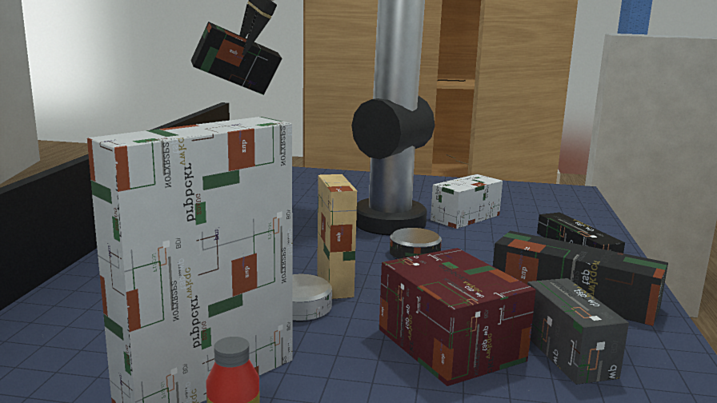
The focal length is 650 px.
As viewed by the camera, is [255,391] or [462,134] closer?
[255,391]

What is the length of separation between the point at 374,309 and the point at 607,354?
1.004 ft

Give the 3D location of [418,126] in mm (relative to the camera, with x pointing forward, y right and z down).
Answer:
(1160, 106, -133)

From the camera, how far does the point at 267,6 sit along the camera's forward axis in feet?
4.28

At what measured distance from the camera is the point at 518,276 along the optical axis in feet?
3.13

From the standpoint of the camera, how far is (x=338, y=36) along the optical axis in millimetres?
1760

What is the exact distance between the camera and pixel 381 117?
1.13m

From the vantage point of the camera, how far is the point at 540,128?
182.3cm

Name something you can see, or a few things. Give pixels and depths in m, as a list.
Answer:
- bottle (232, 373): 0.558 m
- can (414, 242): 1.050 m
- box (455, 314): 0.694 m

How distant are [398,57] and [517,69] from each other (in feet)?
2.27

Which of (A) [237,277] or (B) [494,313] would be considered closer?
(A) [237,277]

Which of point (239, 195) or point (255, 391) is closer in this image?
point (255, 391)

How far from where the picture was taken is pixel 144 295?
0.60 m

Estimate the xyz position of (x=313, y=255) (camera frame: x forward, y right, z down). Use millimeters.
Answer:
(1079, -75, 89)

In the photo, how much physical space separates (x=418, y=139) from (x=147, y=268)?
0.68 m

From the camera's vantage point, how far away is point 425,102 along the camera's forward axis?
1198 millimetres

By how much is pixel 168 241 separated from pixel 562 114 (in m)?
1.50

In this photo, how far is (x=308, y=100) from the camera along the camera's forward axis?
180.4 centimetres
